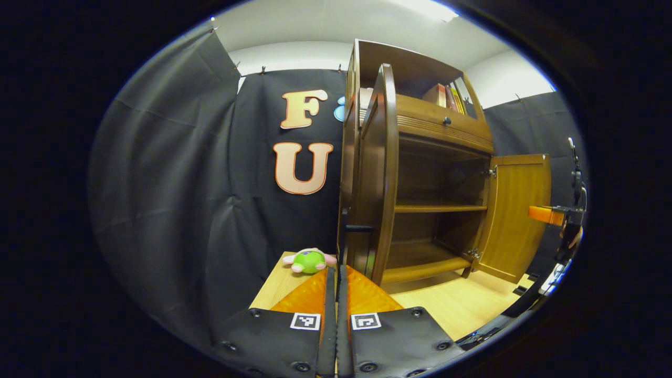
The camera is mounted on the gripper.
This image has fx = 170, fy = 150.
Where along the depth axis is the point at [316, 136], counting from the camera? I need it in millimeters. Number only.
938
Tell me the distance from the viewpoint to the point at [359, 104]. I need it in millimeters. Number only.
420
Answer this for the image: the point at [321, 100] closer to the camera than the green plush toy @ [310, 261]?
Nope
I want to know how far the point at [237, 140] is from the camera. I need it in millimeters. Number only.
841
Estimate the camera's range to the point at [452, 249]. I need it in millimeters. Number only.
675
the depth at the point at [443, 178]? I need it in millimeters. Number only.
818
